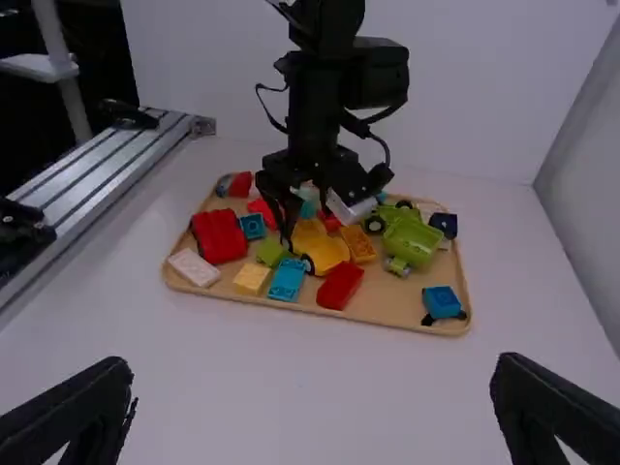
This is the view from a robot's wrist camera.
Quick one: fingertip distance to the green vehicle? I need it in centimeters.

42.4 centimetres

How far apart are the fingertips and the blue block at (288, 279)? I need it in centimeters.

35.8 centimetres

What's the distance from my viewpoint to the red block at (339, 285)? I need it in centimeters.

44.7 centimetres

If the gripper moves 43 centimetres in the direction it points, is it still short of the wooden tray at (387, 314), or not?

No

By how much, and which way, is the red block at (339, 285) off to the side of the gripper? I need it in centimeters.

3.1 centimetres to the right

In order to align with the wooden tray, should the arm translate left or right?

Right

